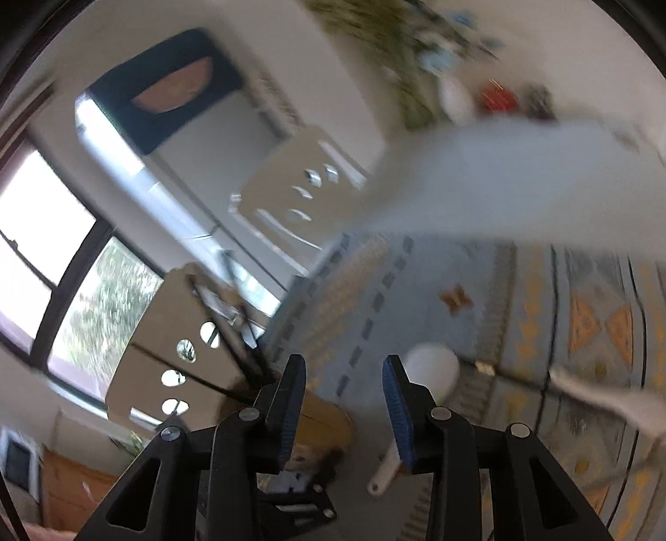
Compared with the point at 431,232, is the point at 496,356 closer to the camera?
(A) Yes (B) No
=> (A) Yes
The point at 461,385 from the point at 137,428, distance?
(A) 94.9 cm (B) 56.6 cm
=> (B) 56.6 cm
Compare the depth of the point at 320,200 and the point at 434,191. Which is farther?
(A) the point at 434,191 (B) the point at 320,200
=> (B) the point at 320,200
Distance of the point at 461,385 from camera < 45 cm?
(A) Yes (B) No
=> (A) Yes
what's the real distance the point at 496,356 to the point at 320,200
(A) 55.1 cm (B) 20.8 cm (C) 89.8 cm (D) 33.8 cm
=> (A) 55.1 cm
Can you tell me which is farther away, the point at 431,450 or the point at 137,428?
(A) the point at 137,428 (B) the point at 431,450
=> (A) the point at 137,428
